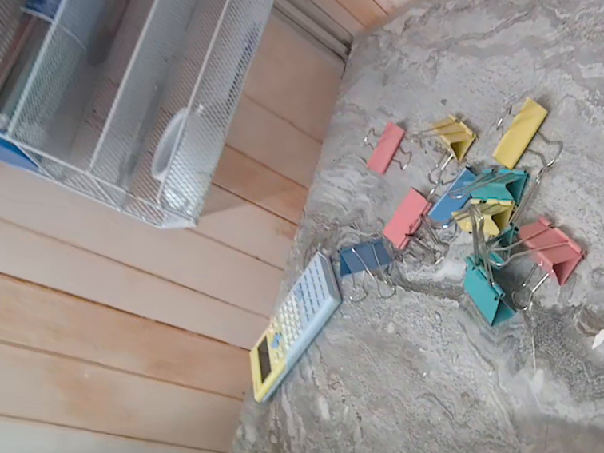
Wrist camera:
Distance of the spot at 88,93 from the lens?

around 0.696 meters

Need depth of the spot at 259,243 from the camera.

around 0.816 meters

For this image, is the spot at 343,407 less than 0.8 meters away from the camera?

yep

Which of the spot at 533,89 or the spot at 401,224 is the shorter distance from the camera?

the spot at 533,89

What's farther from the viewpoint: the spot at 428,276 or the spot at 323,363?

the spot at 323,363

